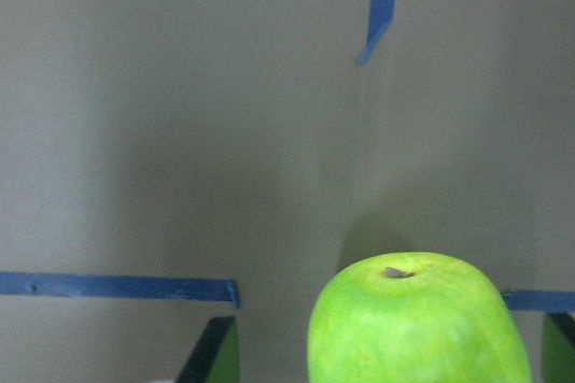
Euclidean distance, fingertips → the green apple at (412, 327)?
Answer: 0.9 cm.
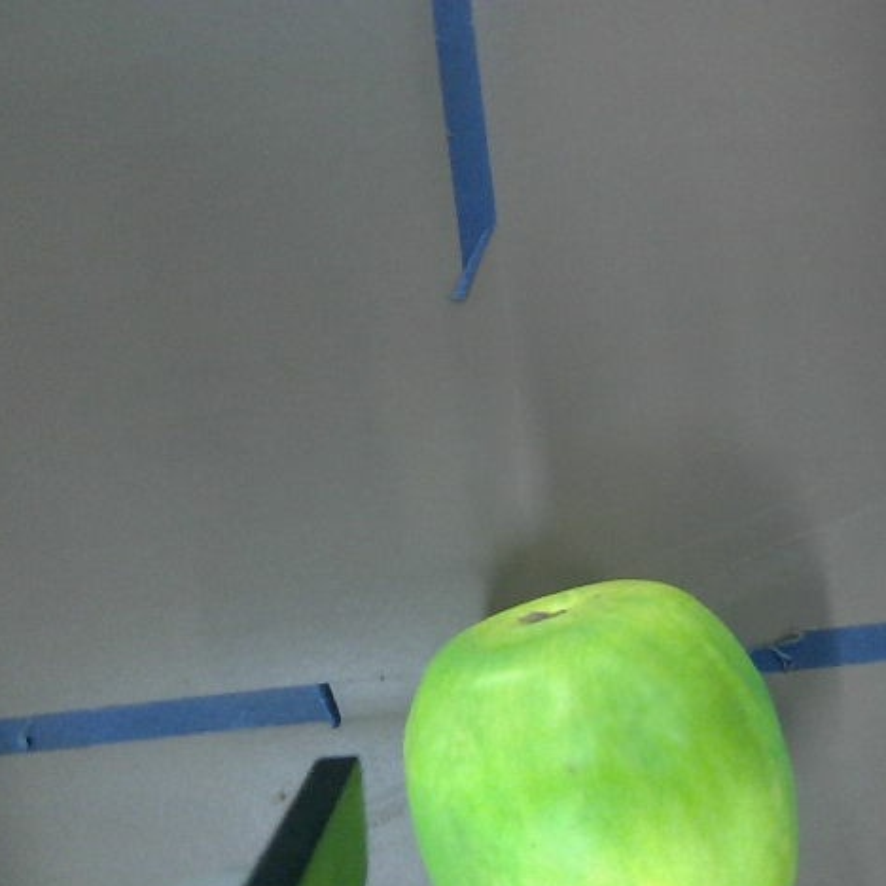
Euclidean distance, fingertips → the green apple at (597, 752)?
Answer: 1.3 cm.
